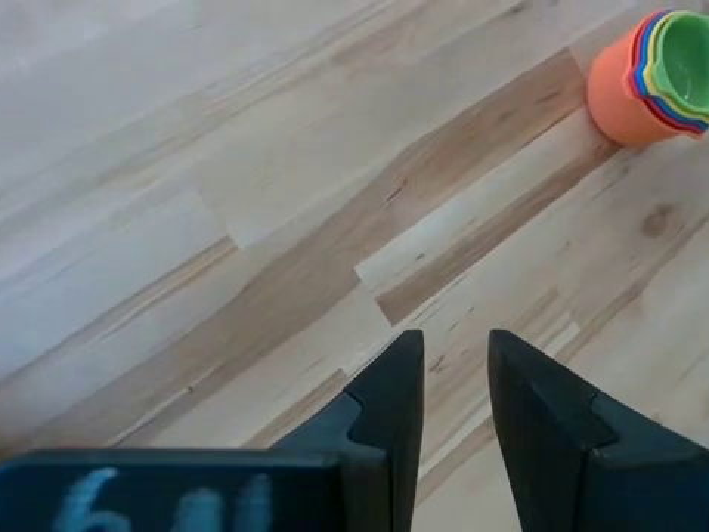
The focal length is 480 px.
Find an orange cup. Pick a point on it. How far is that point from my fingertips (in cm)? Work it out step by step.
Where the fingertips would meet: pixel (462, 354), depth ≈ 11.0 cm
Orange cup: pixel (624, 117), depth ≈ 33.0 cm
Forward = object depth − fingertip depth = 33.0 − 11.0 = 22.0 cm
Right of the fingertips ≈ 13.2 cm
Down from the fingertips ≈ -12.5 cm
Total distance = √(forward² + right² + down²) = √(22.0² + 13.2² + (-12.5)²) = 28.5 cm
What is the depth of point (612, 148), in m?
0.368
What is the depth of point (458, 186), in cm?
32.1
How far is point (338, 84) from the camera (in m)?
0.295
